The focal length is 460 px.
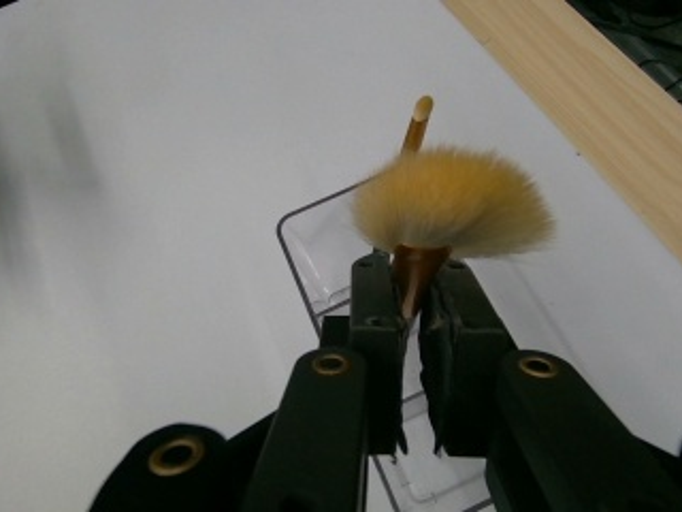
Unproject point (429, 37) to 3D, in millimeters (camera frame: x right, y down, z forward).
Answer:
(70, -172, 360)

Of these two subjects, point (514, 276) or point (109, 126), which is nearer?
point (514, 276)

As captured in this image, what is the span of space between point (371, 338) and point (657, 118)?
362 millimetres

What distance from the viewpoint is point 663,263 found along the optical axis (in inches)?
10.65

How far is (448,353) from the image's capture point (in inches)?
3.05

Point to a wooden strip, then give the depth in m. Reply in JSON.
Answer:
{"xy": [653, 161], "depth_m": 0.322}

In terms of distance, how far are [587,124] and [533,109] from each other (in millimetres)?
51

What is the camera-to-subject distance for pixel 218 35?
1.293ft

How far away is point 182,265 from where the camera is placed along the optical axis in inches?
12.26

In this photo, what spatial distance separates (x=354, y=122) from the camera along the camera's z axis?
1.107ft

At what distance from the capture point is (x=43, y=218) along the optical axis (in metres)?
0.345

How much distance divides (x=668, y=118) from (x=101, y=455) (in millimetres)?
442

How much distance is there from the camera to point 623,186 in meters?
0.317

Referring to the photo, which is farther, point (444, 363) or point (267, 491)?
point (444, 363)

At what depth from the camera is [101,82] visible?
0.391m

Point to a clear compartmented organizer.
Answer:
(295, 231)

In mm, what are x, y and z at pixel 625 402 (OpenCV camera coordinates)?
(154, 79, 243)

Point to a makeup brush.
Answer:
(450, 201)

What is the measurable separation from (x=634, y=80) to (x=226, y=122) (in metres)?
0.315

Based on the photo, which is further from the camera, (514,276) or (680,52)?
(680,52)
